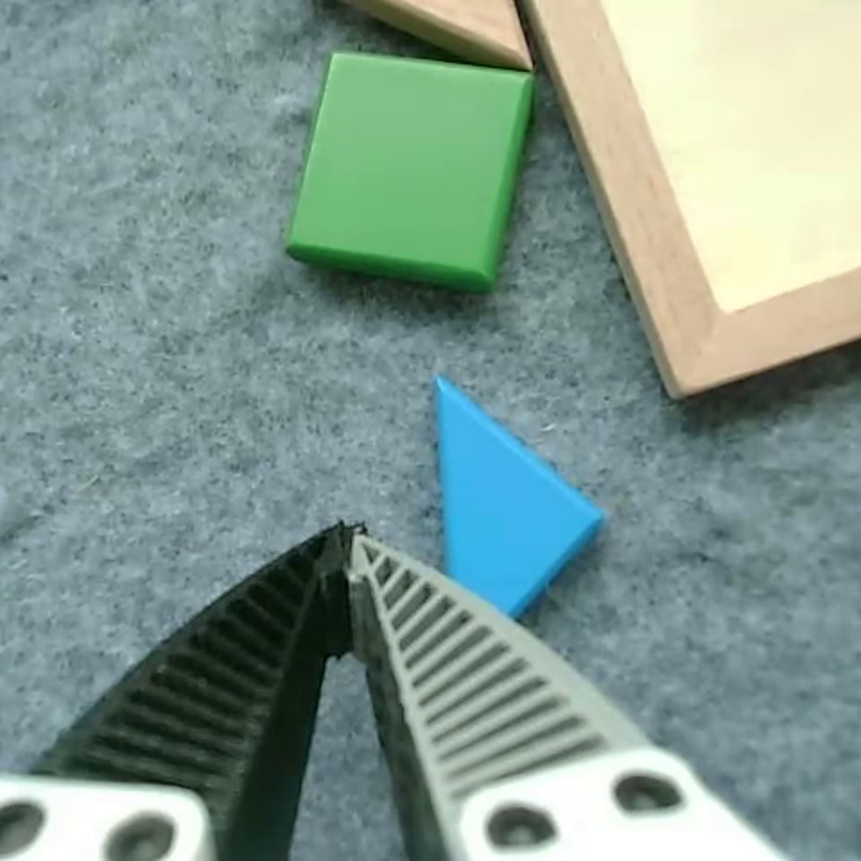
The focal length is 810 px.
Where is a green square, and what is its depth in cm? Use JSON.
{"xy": [417, 139], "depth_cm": 13.3}
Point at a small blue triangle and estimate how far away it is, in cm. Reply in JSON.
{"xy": [517, 521], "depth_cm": 12.5}
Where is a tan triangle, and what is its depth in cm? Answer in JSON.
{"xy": [481, 31], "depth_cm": 13.2}
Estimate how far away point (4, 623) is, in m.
0.15
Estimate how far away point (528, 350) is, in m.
0.14
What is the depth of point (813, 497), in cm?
12.7
